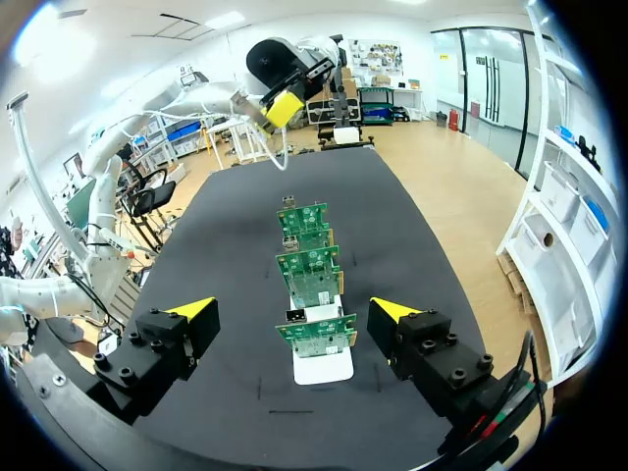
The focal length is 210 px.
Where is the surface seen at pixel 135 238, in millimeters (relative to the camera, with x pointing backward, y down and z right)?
(-1849, 102, -1935)

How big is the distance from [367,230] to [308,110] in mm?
3301

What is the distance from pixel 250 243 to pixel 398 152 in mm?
2504

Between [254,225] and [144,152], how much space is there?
3.239 m

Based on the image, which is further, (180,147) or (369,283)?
(180,147)

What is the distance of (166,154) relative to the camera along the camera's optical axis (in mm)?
3349

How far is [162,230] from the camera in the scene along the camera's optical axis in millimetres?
1759

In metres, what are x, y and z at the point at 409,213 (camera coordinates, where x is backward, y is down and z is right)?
(-0.429, -0.038, 0.245)

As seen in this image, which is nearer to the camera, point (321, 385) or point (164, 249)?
point (321, 385)

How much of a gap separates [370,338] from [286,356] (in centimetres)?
12.3

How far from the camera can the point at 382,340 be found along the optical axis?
0.085m

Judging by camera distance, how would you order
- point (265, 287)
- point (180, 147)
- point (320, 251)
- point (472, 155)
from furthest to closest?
1. point (180, 147)
2. point (472, 155)
3. point (265, 287)
4. point (320, 251)

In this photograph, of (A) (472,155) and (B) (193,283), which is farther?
(A) (472,155)

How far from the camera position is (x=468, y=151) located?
2.174m

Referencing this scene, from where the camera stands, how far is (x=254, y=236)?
46.6 centimetres

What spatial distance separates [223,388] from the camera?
0.732 feet

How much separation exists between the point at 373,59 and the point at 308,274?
176.58 inches

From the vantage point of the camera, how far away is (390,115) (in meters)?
3.190

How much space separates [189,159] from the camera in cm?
379.2

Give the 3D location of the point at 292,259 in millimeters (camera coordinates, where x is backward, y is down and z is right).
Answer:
(-213, 30, -9)

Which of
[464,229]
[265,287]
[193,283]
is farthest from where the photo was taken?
[464,229]

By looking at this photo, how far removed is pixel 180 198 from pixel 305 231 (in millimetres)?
2730

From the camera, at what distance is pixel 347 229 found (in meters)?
0.433
